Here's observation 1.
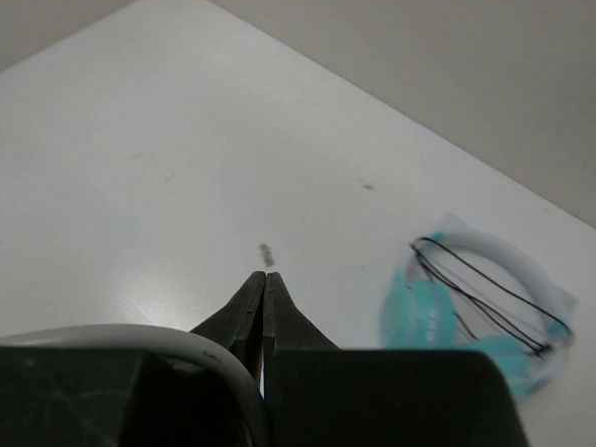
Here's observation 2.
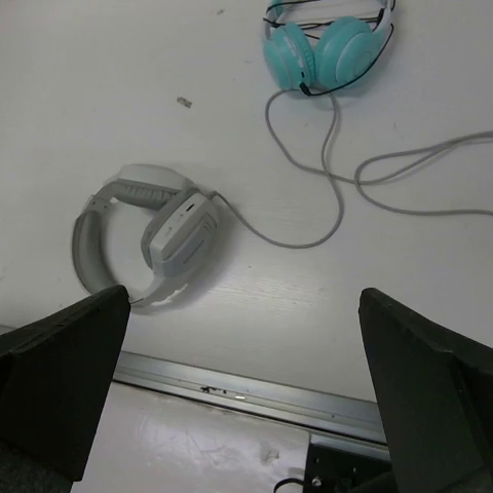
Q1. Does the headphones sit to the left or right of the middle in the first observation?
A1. Right.

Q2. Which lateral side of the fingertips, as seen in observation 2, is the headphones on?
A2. Right.

